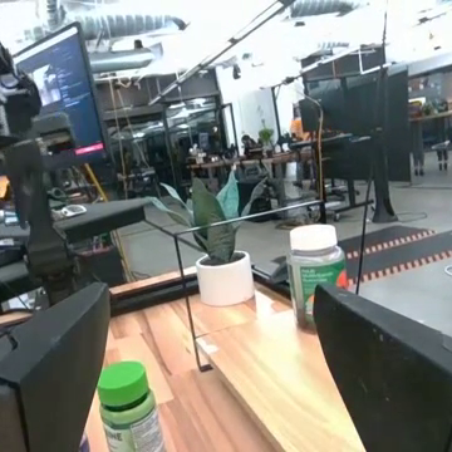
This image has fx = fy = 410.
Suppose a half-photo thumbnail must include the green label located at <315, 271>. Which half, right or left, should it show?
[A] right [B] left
A
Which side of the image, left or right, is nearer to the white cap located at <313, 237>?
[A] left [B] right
B
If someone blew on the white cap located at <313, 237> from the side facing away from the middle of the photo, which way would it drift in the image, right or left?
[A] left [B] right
A
